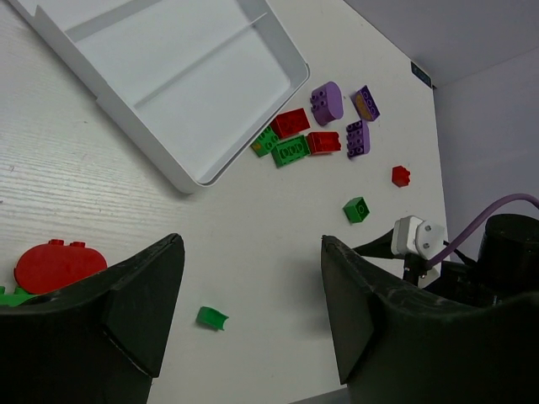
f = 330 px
Sliding the tray at 191,76 over to the green lego at 356,209 would move it in the image in this vertical direction: down.
The side of the image the green lego at 356,209 must move toward to reach the tray at 191,76 is the left.
